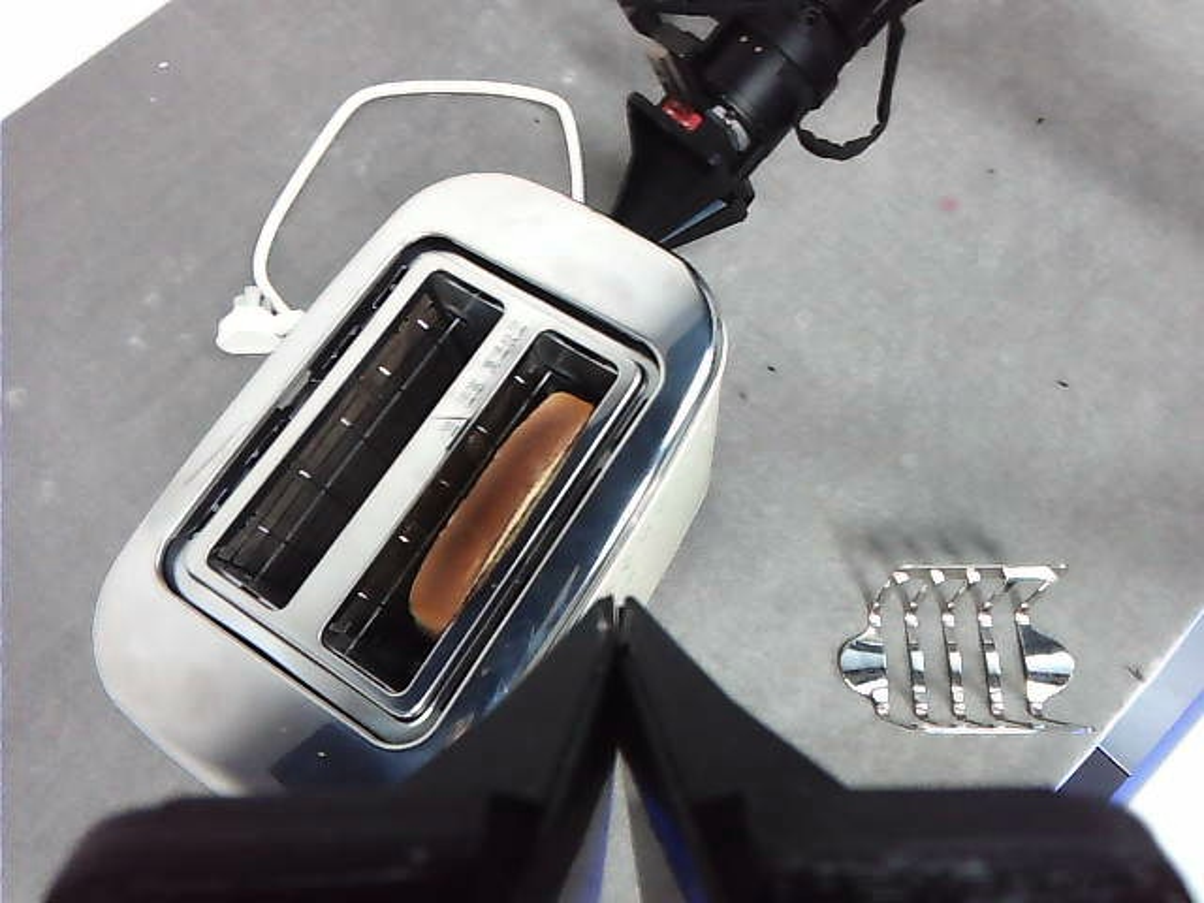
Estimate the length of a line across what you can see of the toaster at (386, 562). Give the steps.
Physical size ≈ 24.7 cm
Opposite edges: (204, 781), (652, 244)
Size in the image = √((652 - 204)² + (781 - 244)²) = 699 px
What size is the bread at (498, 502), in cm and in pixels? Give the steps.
Physical size ≈ 10.0 cm
Opposite edges: (416, 622), (574, 395)
Size in the image = √((574 - 416)² + (622 - 395)²) = 277 px
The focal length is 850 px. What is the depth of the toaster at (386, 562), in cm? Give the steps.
Depth = focal length · physical size / size in the image = 850 · 24.7 / 699 = 30.0 cm
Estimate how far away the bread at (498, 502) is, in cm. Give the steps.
Depth = focal length · physical size / size in the image = 850 · 10.0 / 277 = 30.7 cm
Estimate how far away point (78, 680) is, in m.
0.475
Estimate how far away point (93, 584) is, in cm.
49.4
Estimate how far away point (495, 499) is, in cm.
29.9
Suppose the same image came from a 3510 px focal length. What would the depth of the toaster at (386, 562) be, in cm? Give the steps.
Depth = focal length · physical size / size in the image = 3510 · 24.7 / 699 = 124.0 cm
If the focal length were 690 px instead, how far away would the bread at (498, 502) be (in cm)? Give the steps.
Depth = focal length · physical size / size in the image = 690 · 10.0 / 277 = 24.9 cm
